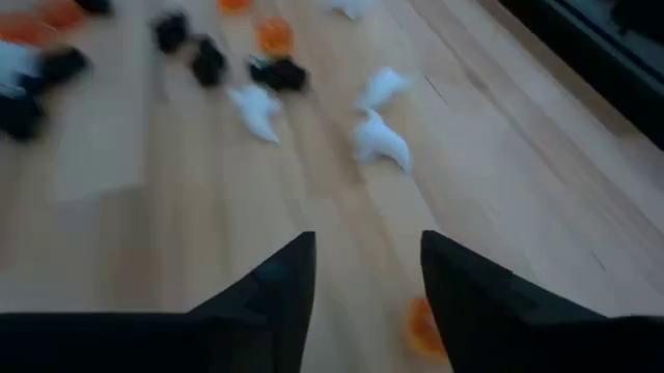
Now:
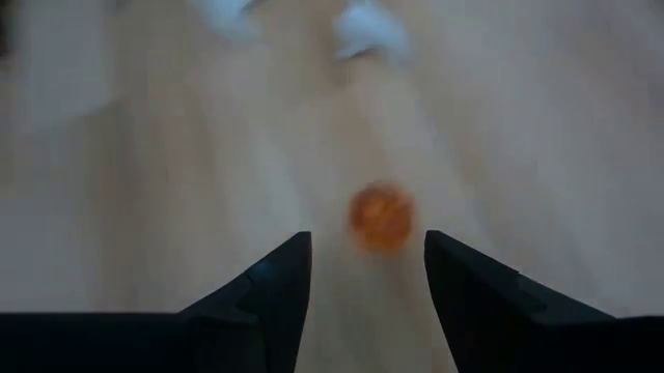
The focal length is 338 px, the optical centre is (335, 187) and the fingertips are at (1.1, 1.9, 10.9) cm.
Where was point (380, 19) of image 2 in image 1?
[388, 132]
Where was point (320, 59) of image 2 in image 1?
[334, 159]
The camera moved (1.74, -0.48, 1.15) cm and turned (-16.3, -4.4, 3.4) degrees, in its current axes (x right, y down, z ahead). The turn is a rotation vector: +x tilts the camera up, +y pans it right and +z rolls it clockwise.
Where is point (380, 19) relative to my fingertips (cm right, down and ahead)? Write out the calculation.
Match in image 1: (388, 132)
Lens distortion: small
With the camera's turn undone = (388, 132) rotated by (16.3, 4.4, -3.4) degrees = (415, 19)
Parallax in x = 415 − 380 = 35 px
Pixels from centre = 415 − 335 = 80 px
Depth = (focal length × move right − pixels from centre × move ahead) / parallax = (338 × 1.74 − 80 × 1.15) / 35 = (588.12 − 92) / 35 = 496.12 / 35 = 14.2 cm
Right of the camera = (x − centre x) × depth / focal length = (380 − 335) × 14.2 / 338 = 1.9 cm
Down from the camera = (y − centre y) × depth / focal length = (19 − 187) × 14.2 / 338 = -7.1 cm
Offset = (right, down, depth) − fingertips = (1.9, -7.1, 14.2) − (1.1, 1.9, 10.9) = (0.8, -9.0, 3.3) cm
Is that point where the fingertips would close? no
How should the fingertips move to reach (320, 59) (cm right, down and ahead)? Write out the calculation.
Match in image 1: (334, 159)
Lens distortion: small
With the camera's turn undone = (334, 159) rotated by (16.3, 4.4, -3.4) degrees = (356, 56)
Parallax in x = 356 − 320 = 36 px
Pixels from centre = 356 − 335 = 21 px
Depth = (focal length × move right − pixels from centre × move ahead) / parallax = (338 × 1.74 − 21 × 1.15) / 36 = (588.12 − 24.15) / 36 = 563.97 / 36 = 15.7 cm
Right of the camera = (x − centre x) × depth / focal length = (320 − 335) × 15.7 / 338 = -0.7 cm
Down from the camera = (y − centre y) × depth / focal length = (59 − 187) × 15.7 / 338 = -5.9 cm
Offset = (right, down, depth) − fingertips = (-0.7, -5.9, 15.7) − (1.1, 1.9, 10.9) = (-1.8, -7.8, 4.8) cm
Is that point where the fingertips would close? no
